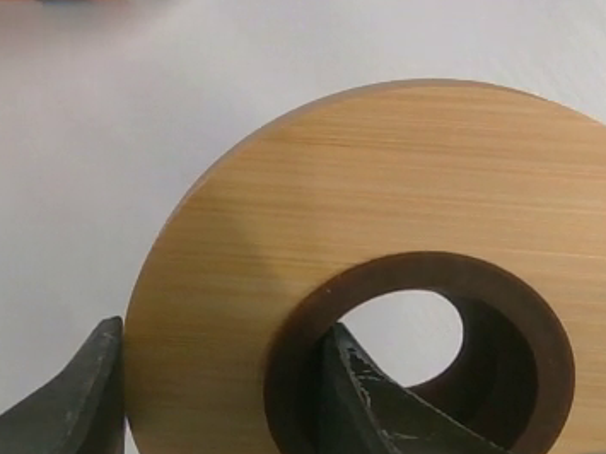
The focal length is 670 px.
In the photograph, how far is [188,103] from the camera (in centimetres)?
27.8

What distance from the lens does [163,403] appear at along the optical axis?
0.441ft

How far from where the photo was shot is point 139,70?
279 mm

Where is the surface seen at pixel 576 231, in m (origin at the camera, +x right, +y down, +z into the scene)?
(0.049, 0.001, 0.125)

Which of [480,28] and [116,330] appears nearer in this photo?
[116,330]

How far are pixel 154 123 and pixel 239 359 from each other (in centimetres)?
17.2

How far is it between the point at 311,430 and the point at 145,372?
39 millimetres

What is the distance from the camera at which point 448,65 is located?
0.263 metres

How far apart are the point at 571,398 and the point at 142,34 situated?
0.716 feet

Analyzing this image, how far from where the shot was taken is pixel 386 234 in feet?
0.411

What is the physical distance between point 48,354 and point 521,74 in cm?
23.4

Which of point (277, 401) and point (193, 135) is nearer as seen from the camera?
point (277, 401)

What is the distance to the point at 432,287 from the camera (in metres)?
0.129

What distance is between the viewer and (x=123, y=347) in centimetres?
13.0

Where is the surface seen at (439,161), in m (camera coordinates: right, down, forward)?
(0.024, -0.012, 0.121)

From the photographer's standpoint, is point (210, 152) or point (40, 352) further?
point (40, 352)

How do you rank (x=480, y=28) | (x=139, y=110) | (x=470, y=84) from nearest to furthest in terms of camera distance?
(x=470, y=84)
(x=480, y=28)
(x=139, y=110)

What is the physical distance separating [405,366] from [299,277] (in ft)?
0.536

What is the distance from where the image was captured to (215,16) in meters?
0.273

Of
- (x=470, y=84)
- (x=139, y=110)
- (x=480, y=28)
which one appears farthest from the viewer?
(x=139, y=110)

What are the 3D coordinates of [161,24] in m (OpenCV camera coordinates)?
(-0.059, -0.084, 0.276)

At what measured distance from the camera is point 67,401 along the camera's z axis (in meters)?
0.094
